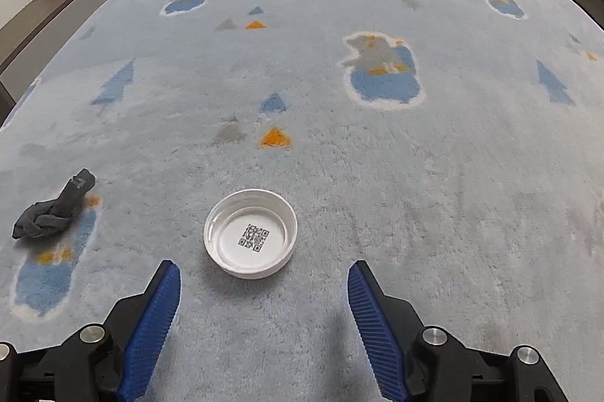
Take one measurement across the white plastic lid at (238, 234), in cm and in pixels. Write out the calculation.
Real size: about 4.0 cm
Edge pixels: (203, 234), (296, 234)
Size in pixels = 296 - 203 = 93 px
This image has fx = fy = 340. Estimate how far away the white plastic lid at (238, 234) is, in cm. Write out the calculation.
Distance = focal length * real size / size in pixels = 340 * 4.0 / 93 = 14.6 cm
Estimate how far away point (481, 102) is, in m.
0.18
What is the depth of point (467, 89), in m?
0.18
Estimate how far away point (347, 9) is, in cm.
25.7
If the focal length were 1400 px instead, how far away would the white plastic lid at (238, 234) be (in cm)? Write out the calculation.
Distance = focal length * real size / size in pixels = 1400 * 4.0 / 93 = 60.2 cm
